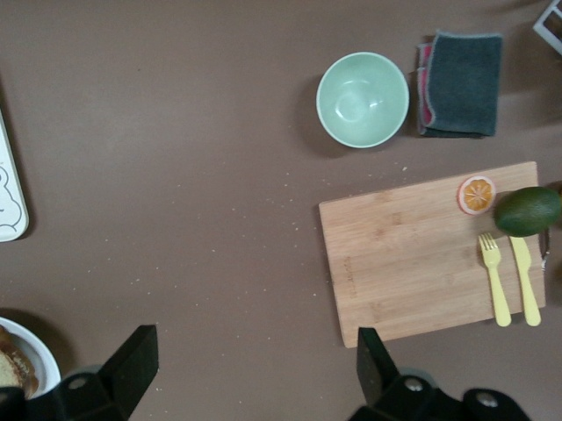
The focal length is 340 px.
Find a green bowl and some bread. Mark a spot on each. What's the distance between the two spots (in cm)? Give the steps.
Green bowl: at (363, 96), depth ≈ 47.1 cm
Bread: at (16, 367), depth ≈ 49.4 cm
Gap in the image plane ≈ 63.6 cm
Depth gap = 49.4 − 47.1 = 2.3 cm
Distance = √(gap in the image plane² + depth gap²) = √(63.6² + 2.3²) = 63.6 cm
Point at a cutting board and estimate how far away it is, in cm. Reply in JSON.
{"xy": [408, 272], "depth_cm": 52.1}
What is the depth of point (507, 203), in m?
0.477
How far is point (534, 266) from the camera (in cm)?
52.6
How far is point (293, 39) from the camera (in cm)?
47.7
